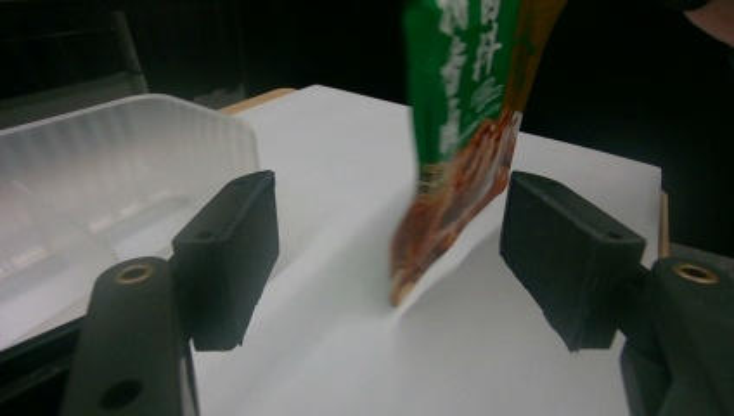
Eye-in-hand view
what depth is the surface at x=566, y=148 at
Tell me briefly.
Roughly 456 millimetres from the viewpoint.
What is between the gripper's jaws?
A green and brown packet
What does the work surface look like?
A flat white surface
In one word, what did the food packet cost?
Unknown; the photo can't show its price.
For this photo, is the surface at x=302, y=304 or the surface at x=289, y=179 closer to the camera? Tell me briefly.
That's the surface at x=302, y=304.
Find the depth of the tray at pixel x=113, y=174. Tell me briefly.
Depth: 300 millimetres.
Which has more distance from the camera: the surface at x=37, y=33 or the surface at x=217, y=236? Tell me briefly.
Farther: the surface at x=37, y=33
